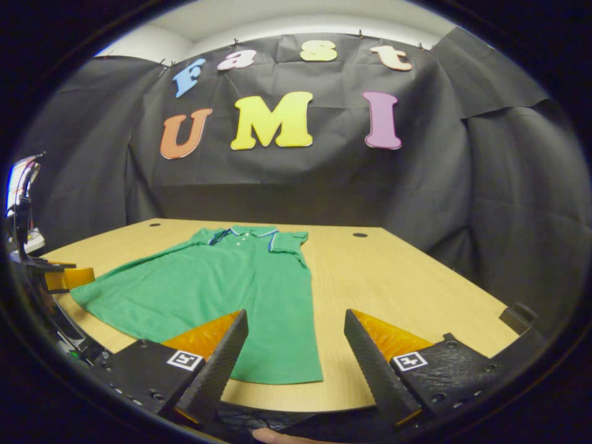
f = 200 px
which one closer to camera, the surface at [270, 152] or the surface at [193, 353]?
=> surface at [193, 353]
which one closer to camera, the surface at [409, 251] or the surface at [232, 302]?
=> surface at [232, 302]
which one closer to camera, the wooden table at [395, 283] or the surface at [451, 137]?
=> wooden table at [395, 283]
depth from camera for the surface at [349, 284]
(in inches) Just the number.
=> 13.5
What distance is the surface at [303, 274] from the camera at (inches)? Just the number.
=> 15.0
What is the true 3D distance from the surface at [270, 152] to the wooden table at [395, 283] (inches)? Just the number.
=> 26.7
